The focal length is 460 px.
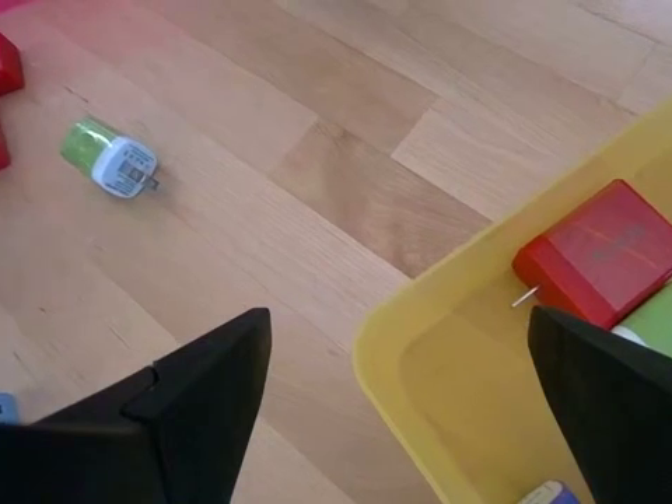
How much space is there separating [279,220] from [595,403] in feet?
0.604

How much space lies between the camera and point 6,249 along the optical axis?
263mm

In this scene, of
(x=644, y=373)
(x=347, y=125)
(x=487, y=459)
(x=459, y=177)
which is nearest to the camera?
(x=644, y=373)

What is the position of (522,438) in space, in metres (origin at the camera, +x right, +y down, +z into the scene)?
(0.079, 0.079, 0.186)

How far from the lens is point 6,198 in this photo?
275mm

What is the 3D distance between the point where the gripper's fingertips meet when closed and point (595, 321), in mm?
103

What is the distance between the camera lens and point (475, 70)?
0.250m

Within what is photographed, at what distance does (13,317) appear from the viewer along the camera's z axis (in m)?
0.248

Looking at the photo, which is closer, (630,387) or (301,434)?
(630,387)

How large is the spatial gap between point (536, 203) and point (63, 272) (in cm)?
23.8

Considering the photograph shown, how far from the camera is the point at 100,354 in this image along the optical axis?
0.762 ft

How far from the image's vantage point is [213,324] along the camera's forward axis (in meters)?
0.228

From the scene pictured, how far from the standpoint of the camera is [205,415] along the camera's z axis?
74 millimetres

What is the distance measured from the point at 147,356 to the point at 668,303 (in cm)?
22.9

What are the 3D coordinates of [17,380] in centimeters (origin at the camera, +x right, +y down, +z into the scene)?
(-15.8, 6.4, 23.5)

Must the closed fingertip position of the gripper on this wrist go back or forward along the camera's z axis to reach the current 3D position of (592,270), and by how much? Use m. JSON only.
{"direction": "forward", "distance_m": 0.067}

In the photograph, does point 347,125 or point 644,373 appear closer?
point 644,373

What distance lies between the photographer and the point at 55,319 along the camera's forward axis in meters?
0.243

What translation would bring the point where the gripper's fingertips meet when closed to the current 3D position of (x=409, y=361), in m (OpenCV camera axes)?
(0.016, 0.031, 0.096)

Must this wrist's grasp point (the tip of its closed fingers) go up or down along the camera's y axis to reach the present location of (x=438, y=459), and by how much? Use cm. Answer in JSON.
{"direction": "down", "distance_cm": 6.7}

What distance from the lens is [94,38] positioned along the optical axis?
30.7 cm

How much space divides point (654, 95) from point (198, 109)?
9.92 inches

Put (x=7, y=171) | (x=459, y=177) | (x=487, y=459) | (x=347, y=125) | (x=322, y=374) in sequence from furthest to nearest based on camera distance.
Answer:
(x=7, y=171), (x=347, y=125), (x=459, y=177), (x=322, y=374), (x=487, y=459)

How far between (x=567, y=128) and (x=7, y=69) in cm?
33.3

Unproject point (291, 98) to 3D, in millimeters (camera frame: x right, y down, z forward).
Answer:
(-25, -88, 265)
